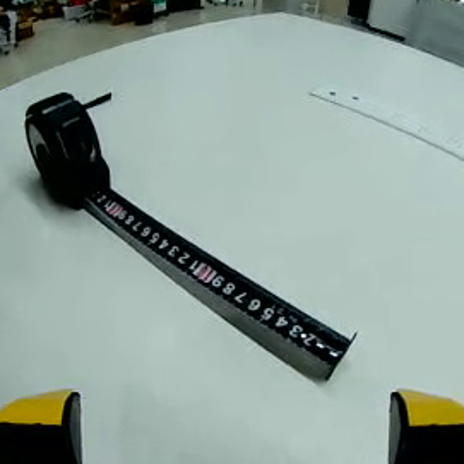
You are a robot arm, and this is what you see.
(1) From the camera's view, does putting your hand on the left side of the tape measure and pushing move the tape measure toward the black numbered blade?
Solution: yes
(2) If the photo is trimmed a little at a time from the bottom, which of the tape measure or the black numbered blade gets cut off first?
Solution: the black numbered blade
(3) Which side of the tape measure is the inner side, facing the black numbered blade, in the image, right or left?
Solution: right
